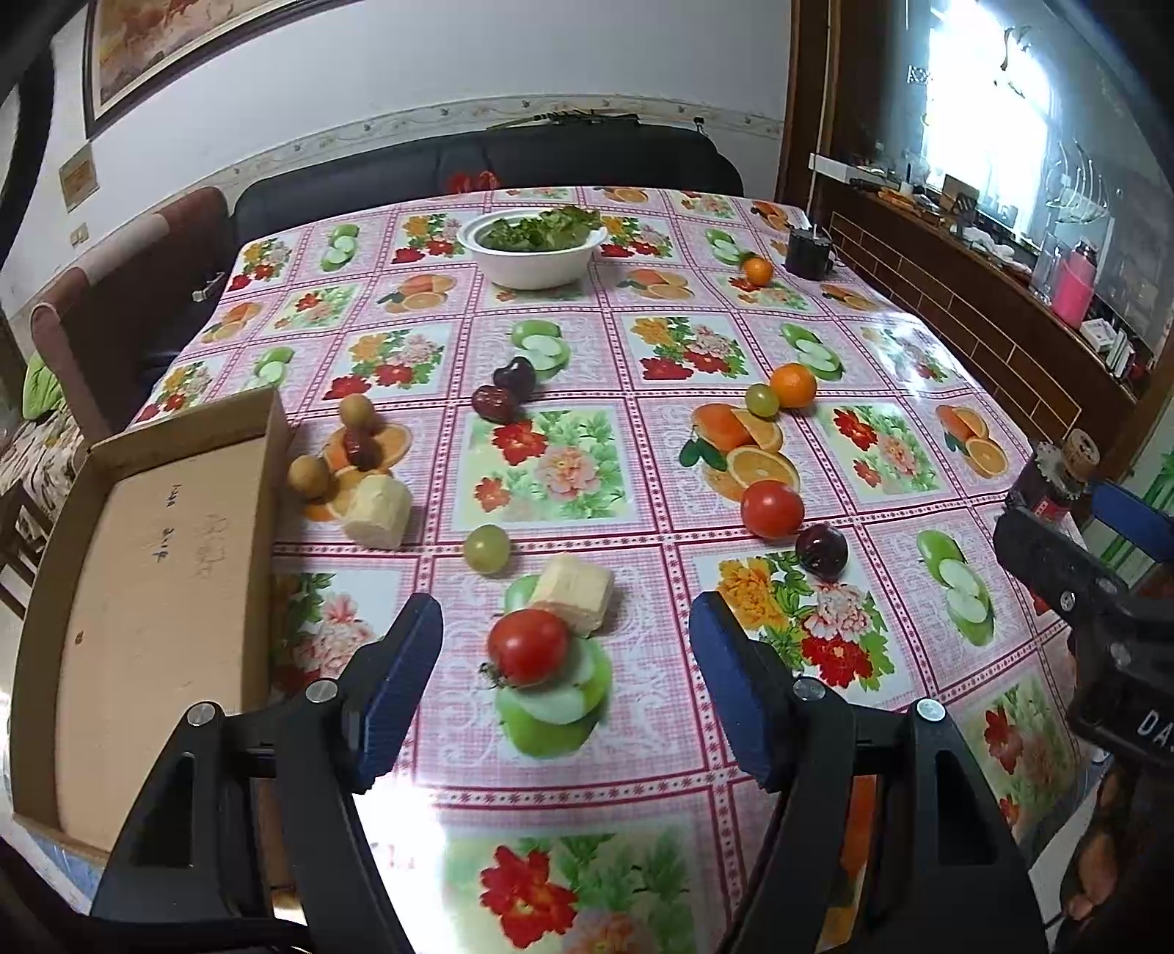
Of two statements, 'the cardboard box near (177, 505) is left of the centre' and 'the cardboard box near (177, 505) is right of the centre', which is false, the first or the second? the second
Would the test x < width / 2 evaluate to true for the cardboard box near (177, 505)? yes
